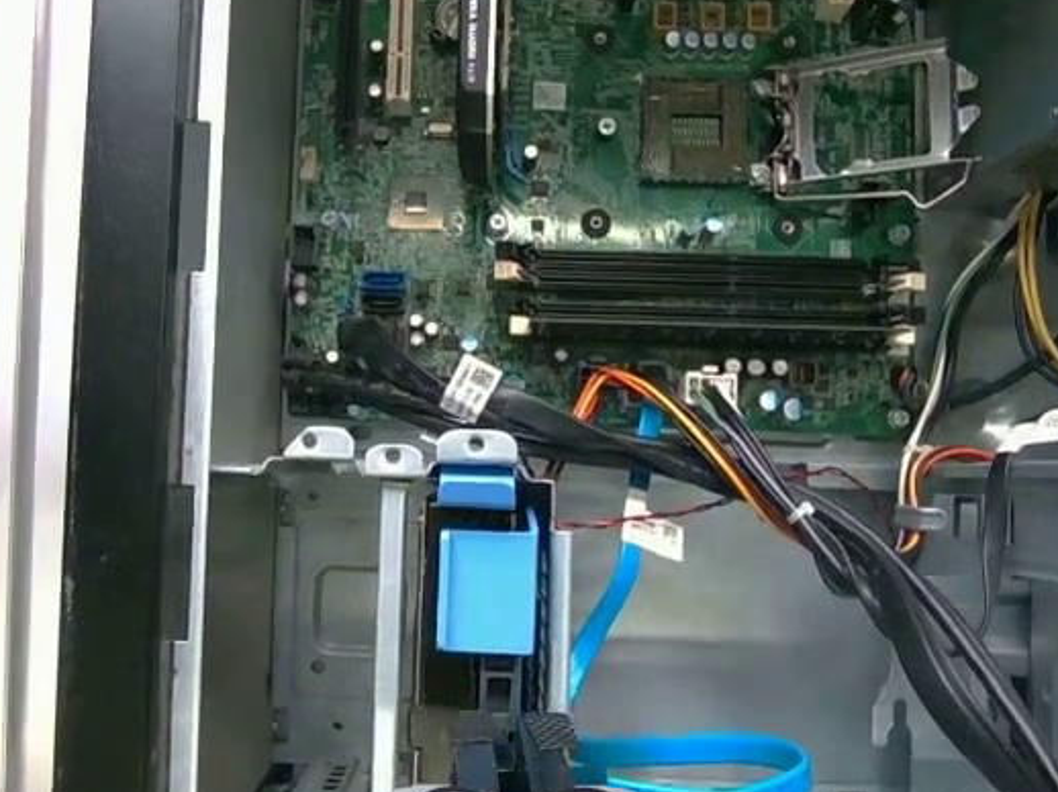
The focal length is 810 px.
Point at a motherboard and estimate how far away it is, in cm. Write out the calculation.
Pixel: (538, 172)
Endpoints: (295, 180), (881, 189)
Size in pixels = √((881 - 295)² + (189 - 180)²) = 586 px
Actual size ≈ 22.5 cm
Depth = focal length × actual size / size in pixels = 810 × 22.5 / 586 = 31.1 cm
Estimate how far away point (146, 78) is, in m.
0.164
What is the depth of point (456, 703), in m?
0.178
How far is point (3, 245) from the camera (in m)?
0.346
